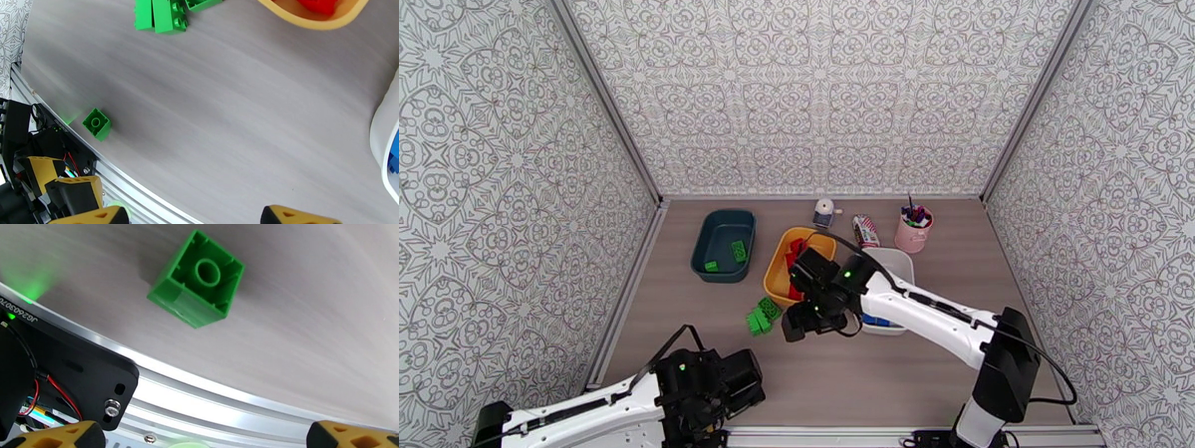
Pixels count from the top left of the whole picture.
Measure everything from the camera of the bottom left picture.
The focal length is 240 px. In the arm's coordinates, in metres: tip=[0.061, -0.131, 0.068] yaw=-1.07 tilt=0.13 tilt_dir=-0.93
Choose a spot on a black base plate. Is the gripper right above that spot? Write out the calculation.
Black base plate: at (77, 370)
Spot straight below the gripper: (187, 356)
Offset right in the image ≈ -0.075 m
Offset up in the image ≈ -0.007 m
Image right, in the arm's axes = (cos(yaw), sin(yaw)) = (cos(-1.07), sin(-1.07)) = (0.480, -0.877)
Image up, in the arm's axes = (-sin(yaw), cos(yaw)) = (0.877, 0.480)
Move = offset right × image right + offset up × image up = -0.075 × (0.480, -0.877) + (-0.007) × (0.877, 0.480) = (-0.042, 0.062) m
New position = tip + move = (0.061, -0.131) + (-0.042, 0.062) = (0.019, -0.069) m
Distance to move = √((-0.042)² + 0.062²) = 0.075 m
Lined up (within 0.02 m)? 0.075 ≥ 0.02, so no
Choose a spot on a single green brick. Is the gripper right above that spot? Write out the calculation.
Single green brick: at (197, 278)
Spot straight below the gripper: (187, 356)
Offset right in the image ≈ 0.002 m
Offset up in the image ≈ 0.055 m
Image right, in the arm's axes = (cos(yaw), sin(yaw)) = (cos(-1.07), sin(-1.07)) = (0.480, -0.877)
Image up, in the arm's axes = (-sin(yaw), cos(yaw)) = (0.877, 0.480)
Move = offset right × image right + offset up × image up = 0.002 × (0.480, -0.877) + 0.055 × (0.877, 0.480) = (0.049, 0.025) m
New position = tip + move = (0.061, -0.131) + (0.049, 0.025) = (0.110, -0.106) m
Distance to move = √(0.049² + 0.025²) = 0.055 m
Lined up (within 0.02 m)? 0.055 ≥ 0.02, so no
